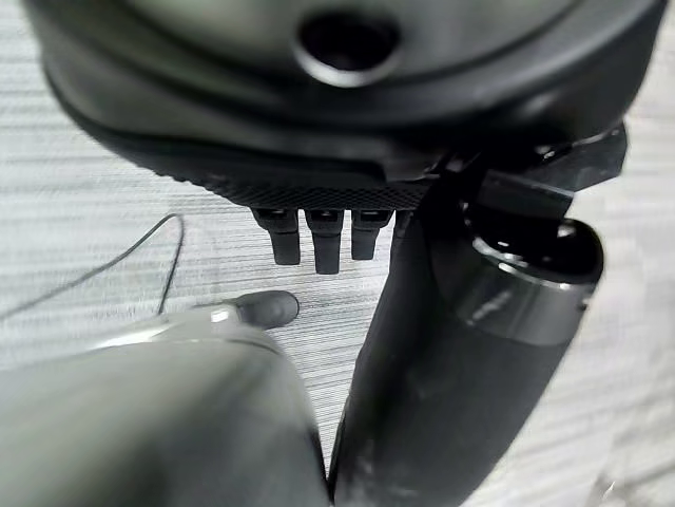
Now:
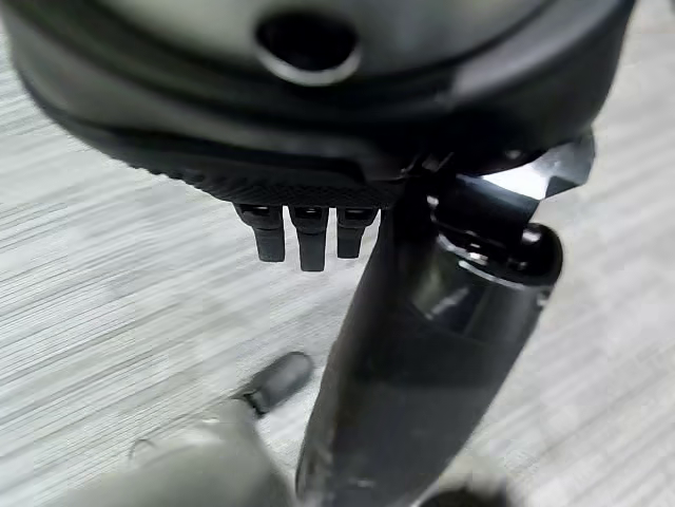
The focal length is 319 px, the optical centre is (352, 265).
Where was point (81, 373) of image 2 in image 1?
hidden
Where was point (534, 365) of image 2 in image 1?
hidden
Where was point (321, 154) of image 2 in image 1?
on the gripper
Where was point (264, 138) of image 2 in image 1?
on the gripper
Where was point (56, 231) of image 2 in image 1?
out of view
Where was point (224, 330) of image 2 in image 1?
hidden
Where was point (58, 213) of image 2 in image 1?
out of view
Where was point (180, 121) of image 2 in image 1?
on the gripper
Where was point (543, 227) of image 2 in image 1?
on the gripper
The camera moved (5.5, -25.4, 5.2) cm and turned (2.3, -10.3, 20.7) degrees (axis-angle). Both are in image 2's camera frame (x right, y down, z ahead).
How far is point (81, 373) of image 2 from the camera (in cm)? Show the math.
Same point in image 1: hidden, so can't triangulate
Depth by eye: about 55.8 cm
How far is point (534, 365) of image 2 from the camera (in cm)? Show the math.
Same point in image 1: hidden, so can't triangulate
Depth by eye: about 70.3 cm
